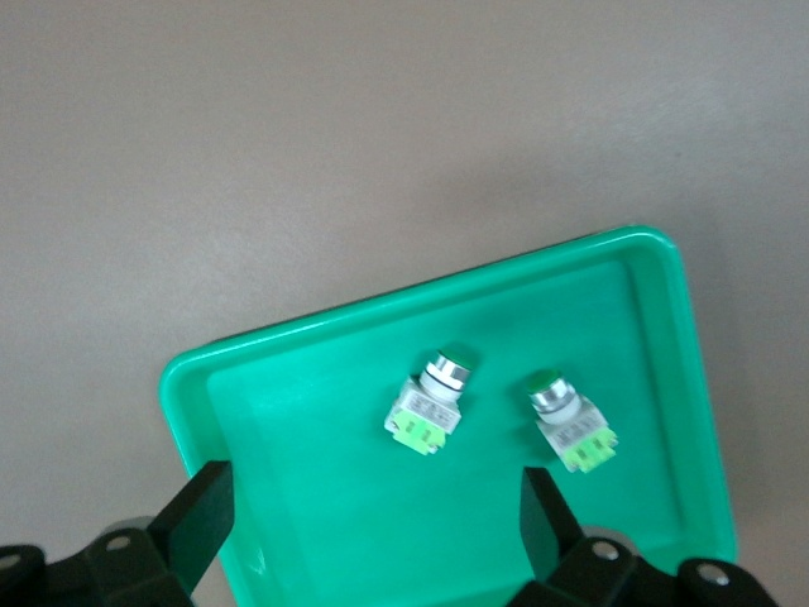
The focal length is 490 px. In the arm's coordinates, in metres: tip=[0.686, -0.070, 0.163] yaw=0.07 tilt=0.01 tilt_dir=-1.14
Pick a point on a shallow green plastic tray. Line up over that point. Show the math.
Shallow green plastic tray: pixel (352, 519)
Spot straight below the gripper: (392, 377)
Offset right in the image ≈ -0.032 m
Offset up in the image ≈ -0.103 m
Image right, in the arm's axes = (cos(yaw), sin(yaw)) = (cos(0.07), sin(0.07)) = (0.998, 0.070)
Image up, in the arm's axes = (-sin(yaw), cos(yaw)) = (-0.070, 0.998)
Move = offset right · image right + offset up · image up = -0.032 · (0.998, 0.070) + (-0.103) · (-0.070, 0.998) = (-0.025, -0.105) m
New position = tip + move = (0.686, -0.070) + (-0.025, -0.105) = (0.661, -0.175) m
Distance to move = √((-0.025)² + (-0.105)²) = 0.108 m
Already lined up (within 0.02 m)? 0.108 ≥ 0.02, so no
